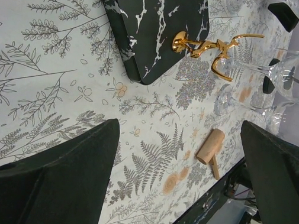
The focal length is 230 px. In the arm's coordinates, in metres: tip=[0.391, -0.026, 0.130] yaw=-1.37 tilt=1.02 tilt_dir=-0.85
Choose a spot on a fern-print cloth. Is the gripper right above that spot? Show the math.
Fern-print cloth: at (51, 72)
Where the gripper would land: (80, 87)
Error right in the picture ~ -0.022 m
Error up in the picture ~ 0.020 m
Picture right, in the arm's axes = (cos(yaw), sin(yaw)) = (cos(-1.37), sin(-1.37)) = (0.199, -0.980)
Picture up, in the arm's axes = (-sin(yaw), cos(yaw)) = (0.980, 0.199)
Move = error right * picture right + error up * picture up = -0.022 * (0.199, -0.980) + 0.020 * (0.980, 0.199) = (0.015, 0.026) m
Goal = tip + move = (0.391, -0.026) + (0.015, 0.026) = (0.406, 0.000) m
Distance to move = sqrt(0.015**2 + 0.026**2) = 0.030 m
Lined up (within 0.02 m)? 0.030 >= 0.02, so no
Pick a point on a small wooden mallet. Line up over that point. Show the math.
Small wooden mallet: at (209, 146)
Where the gripper would land: (80, 87)
Error right in the picture ~ 0.232 m
Error up in the picture ~ -0.201 m
Picture right, in the arm's axes = (cos(yaw), sin(yaw)) = (cos(-1.37), sin(-1.37)) = (0.199, -0.980)
Picture up, in the arm's axes = (-sin(yaw), cos(yaw)) = (0.980, 0.199)
Move = error right * picture right + error up * picture up = 0.232 * (0.199, -0.980) + (-0.201) * (0.980, 0.199) = (-0.151, -0.267) m
Goal = tip + move = (0.391, -0.026) + (-0.151, -0.267) = (0.240, -0.293) m
Distance to move = sqrt((-0.151)**2 + (-0.267)**2) = 0.307 m
Already lined up (within 0.02 m)? 0.307 >= 0.02, so no
